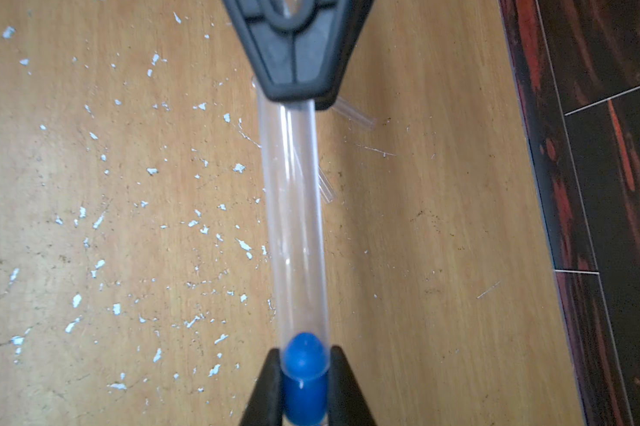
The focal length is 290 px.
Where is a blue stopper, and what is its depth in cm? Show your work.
Pixel: (306, 360)
Edges: (283, 379), (327, 379)
Apparent span = 327 - 283 = 44 px
True span ≈ 1.2 cm
Distance = focal length × true span / apparent span = 290 × 1.2 / 44 = 7.9 cm
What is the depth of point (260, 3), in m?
0.063
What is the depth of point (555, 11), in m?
0.438
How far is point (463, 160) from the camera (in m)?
0.417
